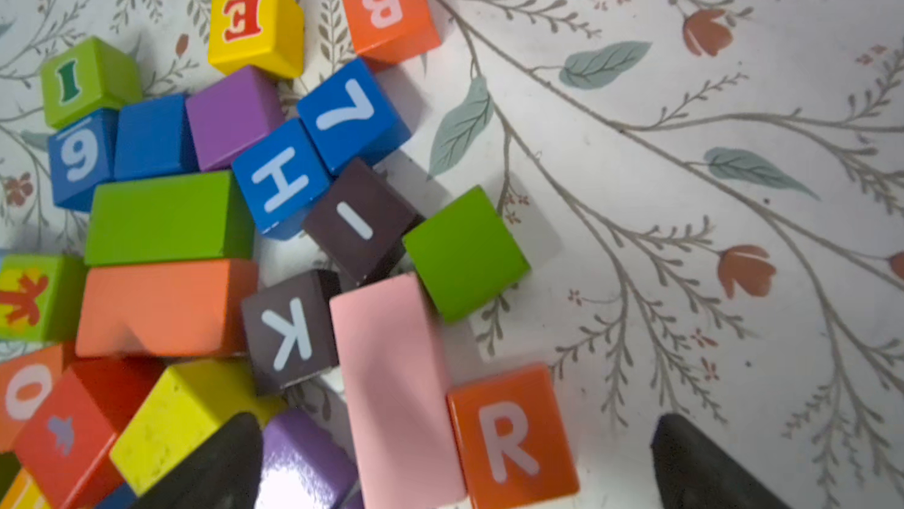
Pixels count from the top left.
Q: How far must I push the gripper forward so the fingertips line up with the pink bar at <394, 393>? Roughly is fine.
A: Around 2 cm forward.
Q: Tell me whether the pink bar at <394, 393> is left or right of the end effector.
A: I'm going with left.
